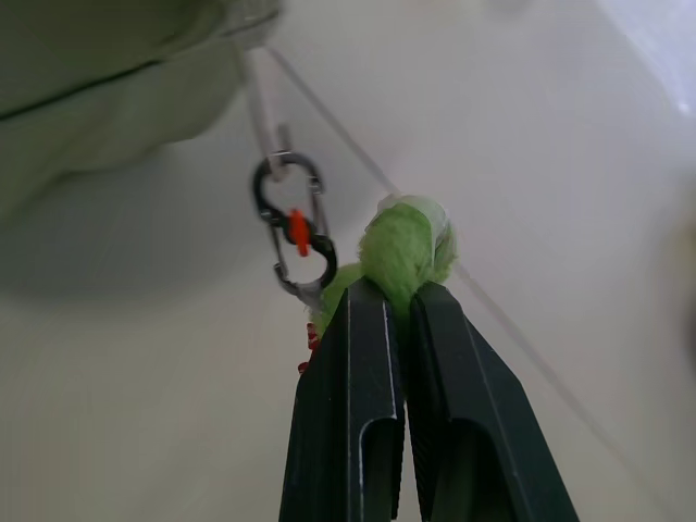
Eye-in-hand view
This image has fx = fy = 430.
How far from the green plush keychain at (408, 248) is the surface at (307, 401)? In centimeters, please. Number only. 3.7
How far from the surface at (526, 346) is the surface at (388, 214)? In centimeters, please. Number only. 19.7
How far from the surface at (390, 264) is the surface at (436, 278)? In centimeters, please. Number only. 1.3
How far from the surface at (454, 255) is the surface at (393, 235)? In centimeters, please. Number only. 2.6
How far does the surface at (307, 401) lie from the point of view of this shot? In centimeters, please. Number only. 6.3
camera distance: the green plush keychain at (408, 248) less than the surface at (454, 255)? Yes.
